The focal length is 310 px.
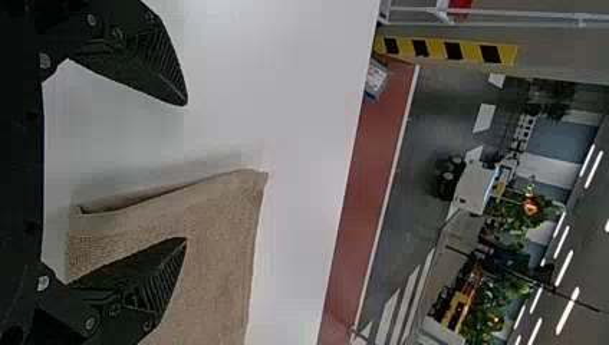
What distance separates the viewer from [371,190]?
268.9 cm

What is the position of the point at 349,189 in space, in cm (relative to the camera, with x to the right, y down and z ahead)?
(34.1, 13.5, 235.7)

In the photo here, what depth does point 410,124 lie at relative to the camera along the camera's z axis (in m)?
3.03

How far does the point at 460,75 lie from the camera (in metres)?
3.98

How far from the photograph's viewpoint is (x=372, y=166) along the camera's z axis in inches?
101.36

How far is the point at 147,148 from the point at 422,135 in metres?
3.55

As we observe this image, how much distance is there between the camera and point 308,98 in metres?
0.35

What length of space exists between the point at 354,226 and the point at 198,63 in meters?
2.51

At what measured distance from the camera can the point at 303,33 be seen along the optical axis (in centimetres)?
31.4

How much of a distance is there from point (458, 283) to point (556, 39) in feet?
32.68

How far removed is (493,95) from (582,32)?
5.66 m

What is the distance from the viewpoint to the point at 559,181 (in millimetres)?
11169

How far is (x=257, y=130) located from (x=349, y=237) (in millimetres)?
2441

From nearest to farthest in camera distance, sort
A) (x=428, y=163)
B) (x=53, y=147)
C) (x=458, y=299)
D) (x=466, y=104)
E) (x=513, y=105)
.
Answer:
(x=53, y=147)
(x=428, y=163)
(x=466, y=104)
(x=458, y=299)
(x=513, y=105)

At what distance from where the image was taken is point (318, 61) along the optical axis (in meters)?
0.34

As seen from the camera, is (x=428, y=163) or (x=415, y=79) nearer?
(x=415, y=79)

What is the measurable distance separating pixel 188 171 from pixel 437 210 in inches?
216.89

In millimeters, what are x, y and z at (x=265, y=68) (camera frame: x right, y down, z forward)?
(-37, -95, 287)

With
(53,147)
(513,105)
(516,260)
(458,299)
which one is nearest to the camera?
(53,147)

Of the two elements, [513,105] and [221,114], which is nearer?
[221,114]

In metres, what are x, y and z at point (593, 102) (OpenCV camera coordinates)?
(9.923, -2.347, 10.573)

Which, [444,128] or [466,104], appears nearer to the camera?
[444,128]

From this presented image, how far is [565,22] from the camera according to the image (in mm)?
1398
